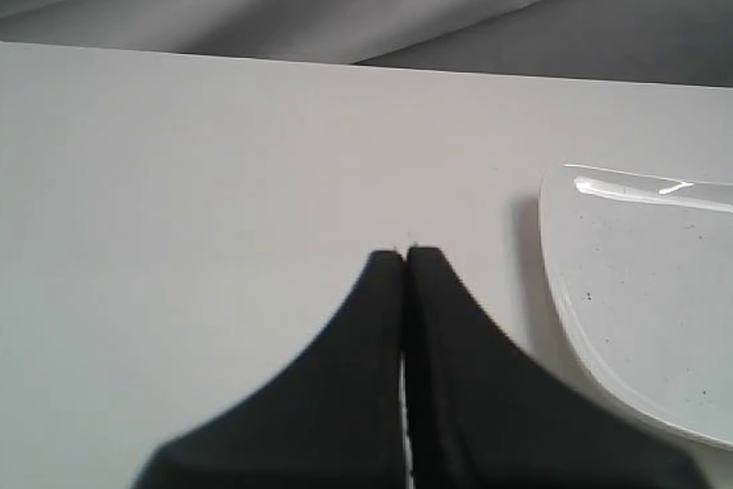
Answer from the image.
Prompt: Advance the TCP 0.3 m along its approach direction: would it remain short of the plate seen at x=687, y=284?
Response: no

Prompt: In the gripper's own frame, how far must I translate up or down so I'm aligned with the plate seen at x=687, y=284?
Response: 0.153 m down

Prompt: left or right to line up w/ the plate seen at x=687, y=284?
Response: right

